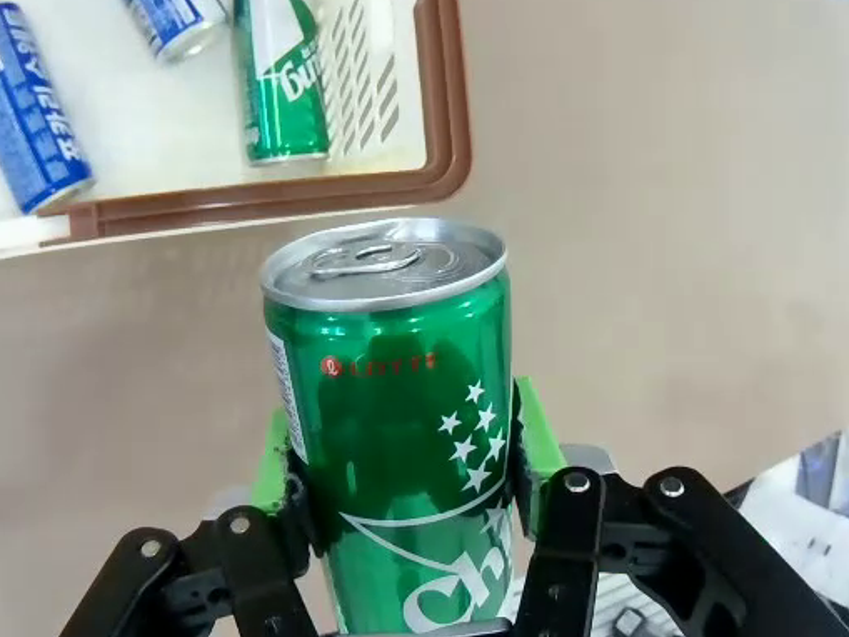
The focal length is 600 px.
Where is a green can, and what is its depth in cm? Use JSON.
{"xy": [384, 310], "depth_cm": 10.5}
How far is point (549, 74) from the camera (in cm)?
45.1
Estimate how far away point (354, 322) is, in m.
0.105
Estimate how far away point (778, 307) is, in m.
0.563
